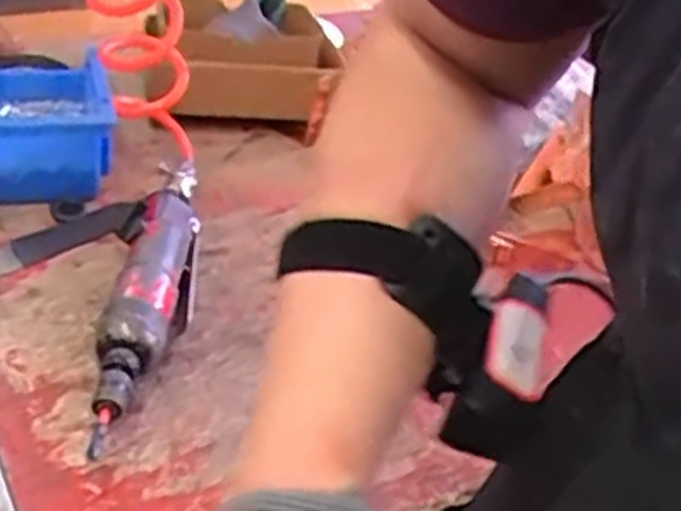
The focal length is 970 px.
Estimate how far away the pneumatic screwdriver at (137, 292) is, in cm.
62.0
